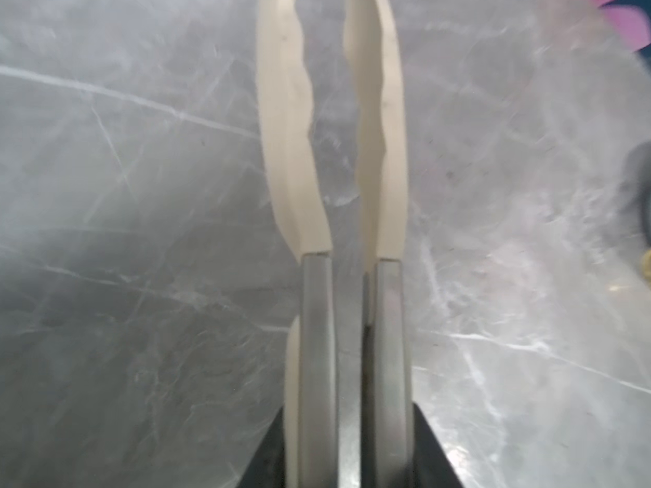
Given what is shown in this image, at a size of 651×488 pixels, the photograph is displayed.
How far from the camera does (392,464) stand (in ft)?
0.221

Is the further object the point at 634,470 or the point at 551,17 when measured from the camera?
the point at 551,17

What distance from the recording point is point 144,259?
18.4 cm

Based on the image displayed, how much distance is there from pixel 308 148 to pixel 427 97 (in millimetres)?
170

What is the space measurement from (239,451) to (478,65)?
0.855 ft

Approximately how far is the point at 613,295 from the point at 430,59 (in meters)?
0.182

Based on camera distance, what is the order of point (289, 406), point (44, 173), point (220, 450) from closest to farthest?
point (289, 406) < point (220, 450) < point (44, 173)

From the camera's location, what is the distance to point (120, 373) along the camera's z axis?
0.564 ft

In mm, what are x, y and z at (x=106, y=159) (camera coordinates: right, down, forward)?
(-117, -43, 194)

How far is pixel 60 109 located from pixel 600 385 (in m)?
0.333

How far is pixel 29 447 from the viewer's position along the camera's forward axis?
0.163m

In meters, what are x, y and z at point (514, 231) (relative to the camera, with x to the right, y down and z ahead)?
(0.116, -0.007, 0.204)

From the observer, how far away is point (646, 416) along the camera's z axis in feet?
0.610

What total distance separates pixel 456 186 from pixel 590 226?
92mm

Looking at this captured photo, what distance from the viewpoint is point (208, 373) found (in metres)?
0.175

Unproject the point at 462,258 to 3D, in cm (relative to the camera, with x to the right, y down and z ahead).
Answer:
(8.0, 0.8, 19.8)

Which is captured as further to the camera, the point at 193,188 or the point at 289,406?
the point at 193,188

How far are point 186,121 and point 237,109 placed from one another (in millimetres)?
29

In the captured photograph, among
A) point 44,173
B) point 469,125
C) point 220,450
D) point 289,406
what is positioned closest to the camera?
point 289,406

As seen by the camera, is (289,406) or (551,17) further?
(551,17)

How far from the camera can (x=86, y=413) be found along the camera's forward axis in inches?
6.60

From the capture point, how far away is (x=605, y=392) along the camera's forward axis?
187 millimetres

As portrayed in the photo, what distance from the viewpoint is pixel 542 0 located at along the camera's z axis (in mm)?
250
